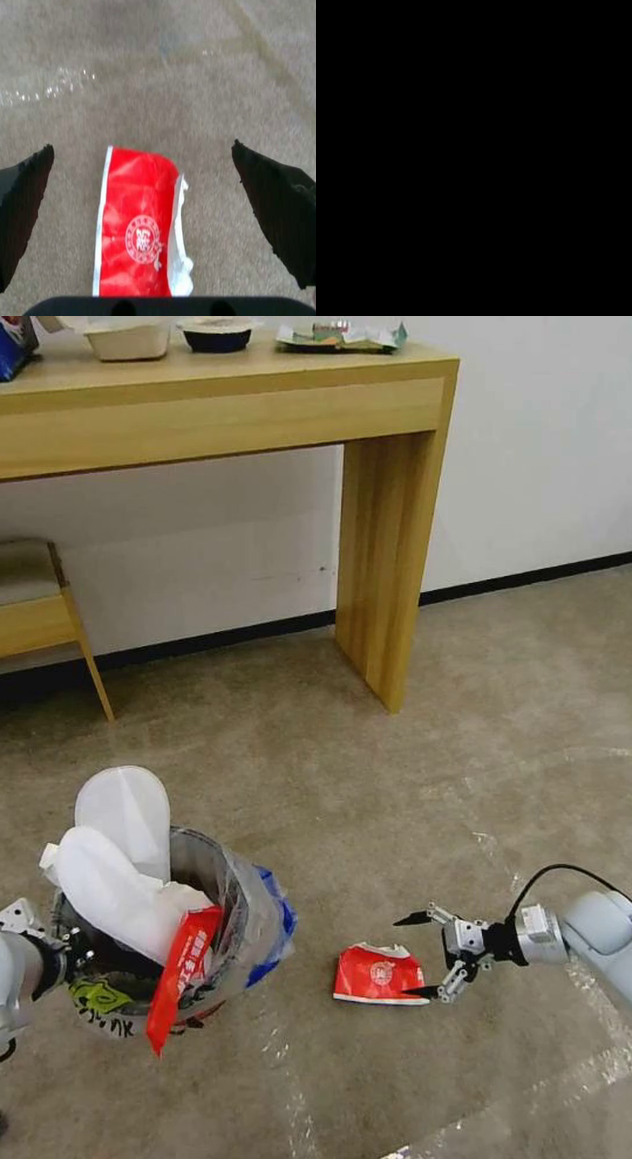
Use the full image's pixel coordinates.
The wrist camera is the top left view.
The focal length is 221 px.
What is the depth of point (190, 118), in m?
0.346
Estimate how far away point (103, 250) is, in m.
0.237
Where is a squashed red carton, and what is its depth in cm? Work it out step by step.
Pixel: (138, 225)
Edges: (97, 221), (180, 223)
Apparent span = √((180 - 97)² + (223 - 221)²) = 83 px
Real span ≈ 9.5 cm
Distance from the camera = focal length × real span / apparent span = 221 × 9.5 / 83 = 25.3 cm
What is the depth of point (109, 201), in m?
0.258
